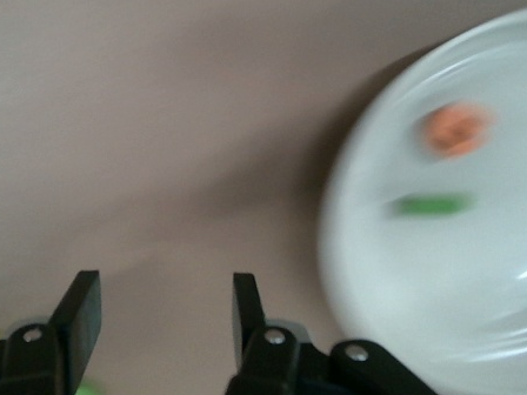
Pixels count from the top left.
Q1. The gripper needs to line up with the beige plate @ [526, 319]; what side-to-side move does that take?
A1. 0.192 meters right, roughly.

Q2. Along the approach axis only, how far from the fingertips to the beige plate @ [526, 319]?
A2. 0.076 meters ahead.

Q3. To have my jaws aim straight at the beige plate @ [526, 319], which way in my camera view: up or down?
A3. Move down in the image.

